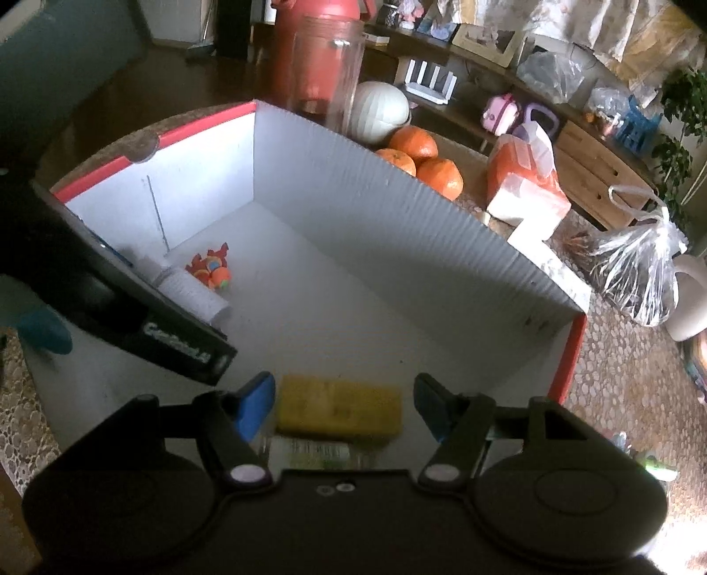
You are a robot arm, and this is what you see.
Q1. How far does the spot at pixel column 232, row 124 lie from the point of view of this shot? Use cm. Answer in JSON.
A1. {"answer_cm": 21.8}

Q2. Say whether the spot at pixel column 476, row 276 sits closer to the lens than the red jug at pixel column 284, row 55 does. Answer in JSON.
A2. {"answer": true}

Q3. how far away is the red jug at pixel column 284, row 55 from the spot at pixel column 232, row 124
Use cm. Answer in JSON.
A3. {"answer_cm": 15.2}

